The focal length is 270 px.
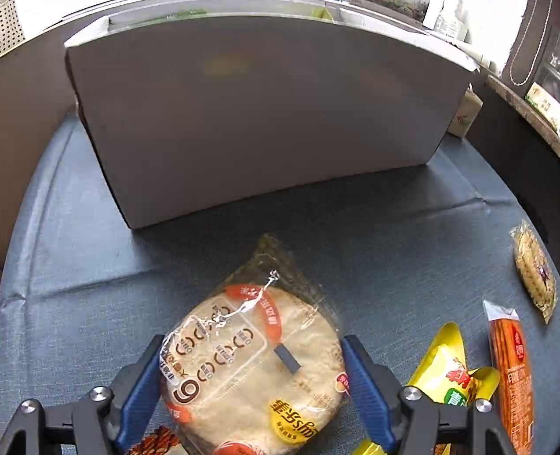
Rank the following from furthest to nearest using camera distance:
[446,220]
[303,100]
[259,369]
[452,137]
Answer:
[452,137], [446,220], [303,100], [259,369]

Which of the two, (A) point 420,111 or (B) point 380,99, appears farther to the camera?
(A) point 420,111

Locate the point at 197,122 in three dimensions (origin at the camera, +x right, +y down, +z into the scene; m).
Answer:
(-0.038, -0.052, 0.120)

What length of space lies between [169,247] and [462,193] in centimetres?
27.9

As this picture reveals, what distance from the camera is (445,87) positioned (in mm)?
170

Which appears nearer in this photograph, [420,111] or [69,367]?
[69,367]

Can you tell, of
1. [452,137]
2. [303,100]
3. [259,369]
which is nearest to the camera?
[259,369]

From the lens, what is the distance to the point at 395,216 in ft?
0.641

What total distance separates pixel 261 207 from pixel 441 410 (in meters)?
0.152

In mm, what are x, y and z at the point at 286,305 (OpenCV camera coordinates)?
(3, 31, 106)

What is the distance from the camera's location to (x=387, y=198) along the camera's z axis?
20.7cm

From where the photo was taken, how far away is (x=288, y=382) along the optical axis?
0.090 metres

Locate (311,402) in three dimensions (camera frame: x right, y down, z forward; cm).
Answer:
(1.3, 6.5, 8.6)

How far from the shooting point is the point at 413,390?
70 millimetres

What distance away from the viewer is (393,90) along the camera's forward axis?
0.155 meters

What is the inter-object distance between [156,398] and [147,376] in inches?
0.51

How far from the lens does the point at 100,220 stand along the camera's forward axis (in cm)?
15.5

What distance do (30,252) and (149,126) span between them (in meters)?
0.134

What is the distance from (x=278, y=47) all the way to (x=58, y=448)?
178 mm

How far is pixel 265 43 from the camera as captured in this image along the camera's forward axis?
0.102 m

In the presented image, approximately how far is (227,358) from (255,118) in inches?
4.50

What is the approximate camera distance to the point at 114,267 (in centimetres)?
13.6

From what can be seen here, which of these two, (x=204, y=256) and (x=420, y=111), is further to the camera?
(x=420, y=111)
